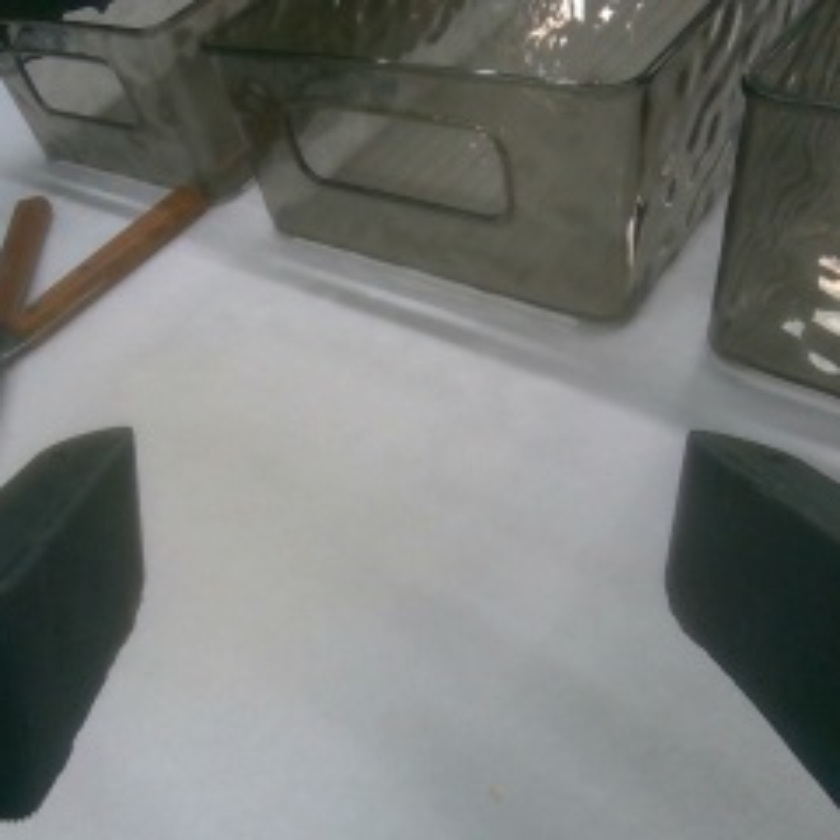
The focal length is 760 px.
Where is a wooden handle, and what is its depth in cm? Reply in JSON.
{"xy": [183, 204], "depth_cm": 32.4}
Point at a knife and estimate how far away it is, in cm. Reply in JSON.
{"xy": [12, 323], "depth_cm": 29.5}
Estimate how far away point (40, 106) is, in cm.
37.0
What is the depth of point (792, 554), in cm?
7.6
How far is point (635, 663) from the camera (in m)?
0.165
